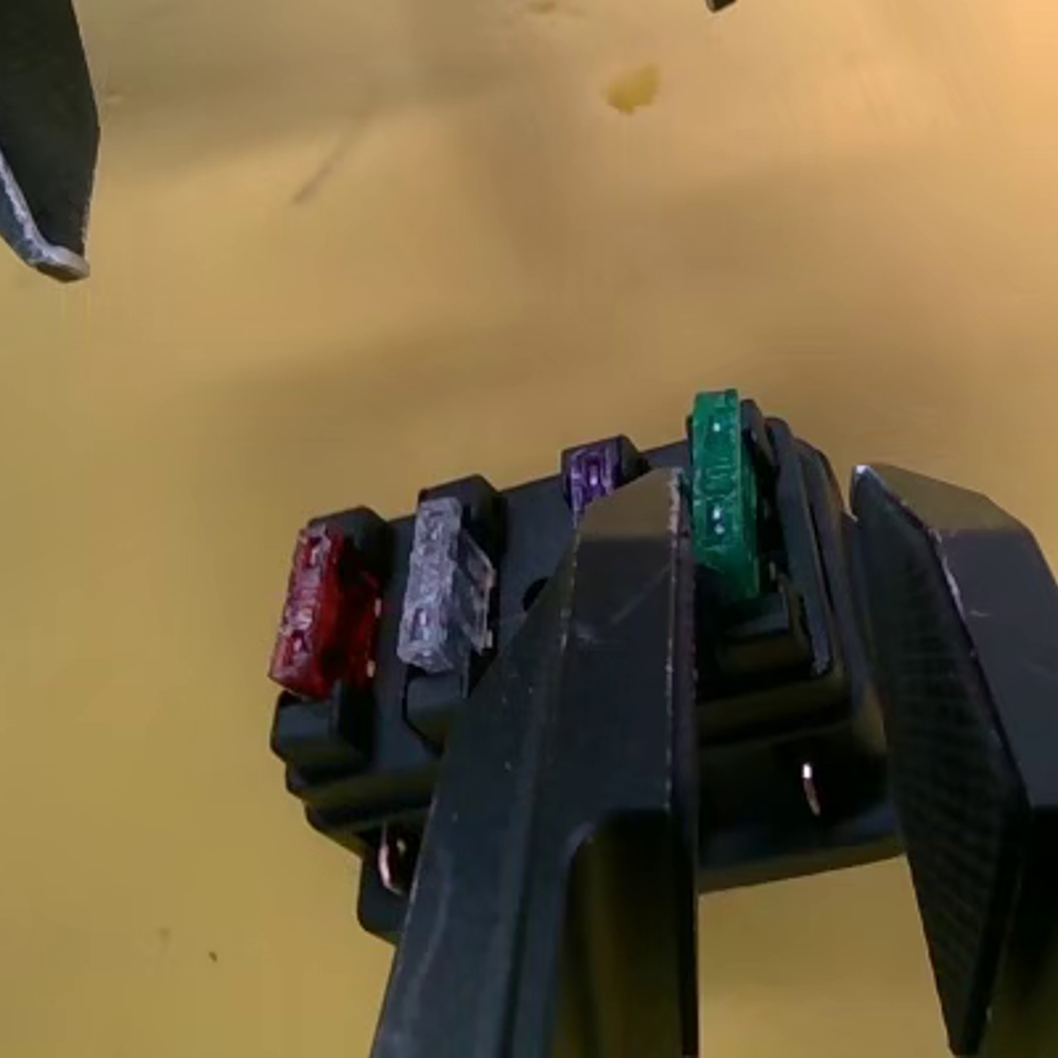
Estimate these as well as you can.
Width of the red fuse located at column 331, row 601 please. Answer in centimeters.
1.0 centimeters
